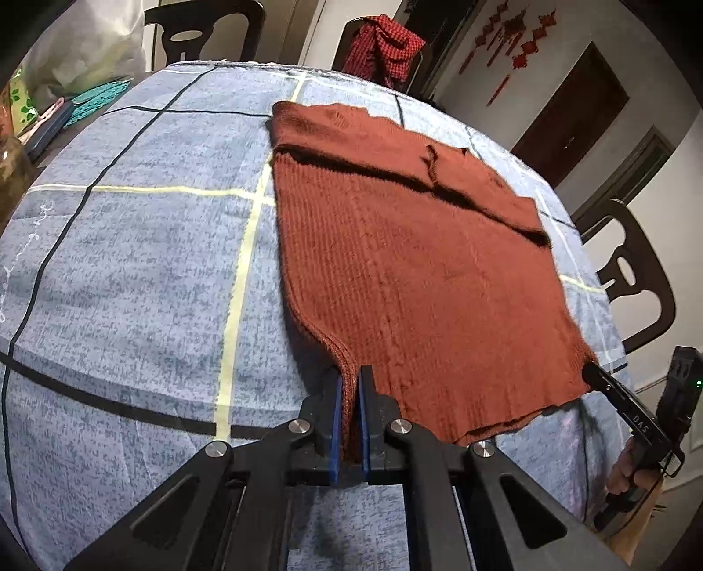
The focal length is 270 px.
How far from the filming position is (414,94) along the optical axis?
8.823 ft

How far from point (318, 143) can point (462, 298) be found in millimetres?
183

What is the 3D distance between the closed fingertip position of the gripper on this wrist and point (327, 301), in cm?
4.2

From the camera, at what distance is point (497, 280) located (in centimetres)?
21.8

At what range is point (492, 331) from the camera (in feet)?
0.607

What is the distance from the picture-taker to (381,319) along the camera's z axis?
158mm

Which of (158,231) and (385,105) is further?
(385,105)

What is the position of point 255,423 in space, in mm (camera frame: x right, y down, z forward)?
(-44, 58, 114)

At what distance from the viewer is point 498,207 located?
11.43 inches

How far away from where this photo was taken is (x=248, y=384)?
0.402 feet

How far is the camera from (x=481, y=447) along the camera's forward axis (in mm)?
62

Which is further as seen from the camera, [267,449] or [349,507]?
[349,507]

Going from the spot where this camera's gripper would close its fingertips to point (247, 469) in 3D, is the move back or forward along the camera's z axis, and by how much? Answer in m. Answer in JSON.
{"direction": "back", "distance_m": 0.072}

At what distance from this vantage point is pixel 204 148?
0.193 metres

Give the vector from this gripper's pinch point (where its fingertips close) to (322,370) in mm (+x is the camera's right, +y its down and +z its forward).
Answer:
(-13, 1, 8)

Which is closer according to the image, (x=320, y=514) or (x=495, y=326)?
(x=320, y=514)

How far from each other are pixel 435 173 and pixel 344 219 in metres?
0.138

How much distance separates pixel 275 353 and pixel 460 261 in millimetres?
164

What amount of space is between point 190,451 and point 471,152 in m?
0.498

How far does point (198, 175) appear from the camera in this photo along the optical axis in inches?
6.85

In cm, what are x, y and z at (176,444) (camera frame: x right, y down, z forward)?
(-8.0, 6.7, 9.5)

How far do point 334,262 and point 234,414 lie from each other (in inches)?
4.13

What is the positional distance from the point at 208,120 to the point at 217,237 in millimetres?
185

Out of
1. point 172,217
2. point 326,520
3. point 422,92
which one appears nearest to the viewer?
point 326,520

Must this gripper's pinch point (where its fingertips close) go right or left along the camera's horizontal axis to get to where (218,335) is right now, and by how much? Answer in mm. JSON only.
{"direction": "left", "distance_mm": 66}

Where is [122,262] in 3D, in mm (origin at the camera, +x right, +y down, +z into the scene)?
(-139, -24, 123)

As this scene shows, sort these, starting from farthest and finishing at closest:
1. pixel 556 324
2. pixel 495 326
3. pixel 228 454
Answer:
pixel 556 324
pixel 495 326
pixel 228 454
